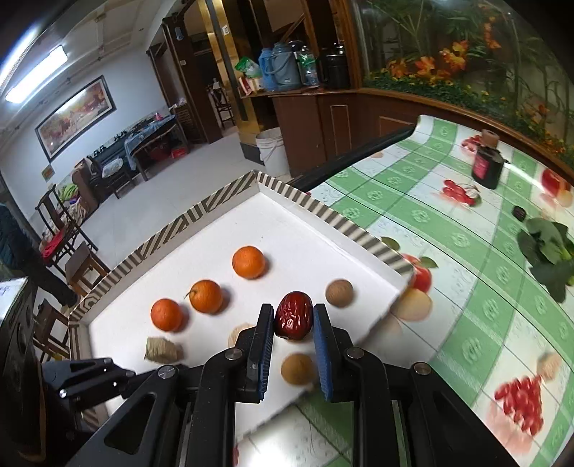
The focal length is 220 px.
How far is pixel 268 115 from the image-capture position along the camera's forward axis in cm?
169.6

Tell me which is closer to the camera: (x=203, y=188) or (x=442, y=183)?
(x=442, y=183)

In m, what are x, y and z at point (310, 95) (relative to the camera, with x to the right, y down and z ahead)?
(0.131, -0.942, 1.046)

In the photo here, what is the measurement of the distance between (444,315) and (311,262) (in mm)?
137

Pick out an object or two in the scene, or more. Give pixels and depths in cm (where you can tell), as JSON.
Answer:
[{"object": "white bucket", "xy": [271, 149], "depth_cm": 167.8}, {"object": "red date", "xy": [293, 316], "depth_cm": 11.1}, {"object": "green checked fruit-print cloth", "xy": [466, 287], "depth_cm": 16.2}, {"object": "dark red jar", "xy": [486, 169]}]

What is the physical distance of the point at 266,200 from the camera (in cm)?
28.0

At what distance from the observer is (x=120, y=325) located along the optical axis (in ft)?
0.65

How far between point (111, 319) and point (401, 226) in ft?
1.22

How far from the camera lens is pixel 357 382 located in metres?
0.07

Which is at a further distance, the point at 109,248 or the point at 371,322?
the point at 109,248

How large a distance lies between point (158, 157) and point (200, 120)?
0.98 metres

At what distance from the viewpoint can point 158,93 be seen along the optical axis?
2973 millimetres

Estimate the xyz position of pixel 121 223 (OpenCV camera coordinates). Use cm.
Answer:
(-207.1, -39.7, 214.3)

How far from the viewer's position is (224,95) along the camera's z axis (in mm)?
3272

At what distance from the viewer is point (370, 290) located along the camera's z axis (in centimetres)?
18.2

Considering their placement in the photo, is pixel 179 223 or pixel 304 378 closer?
pixel 304 378

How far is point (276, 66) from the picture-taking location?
101.3 cm

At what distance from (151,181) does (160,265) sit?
331.8cm
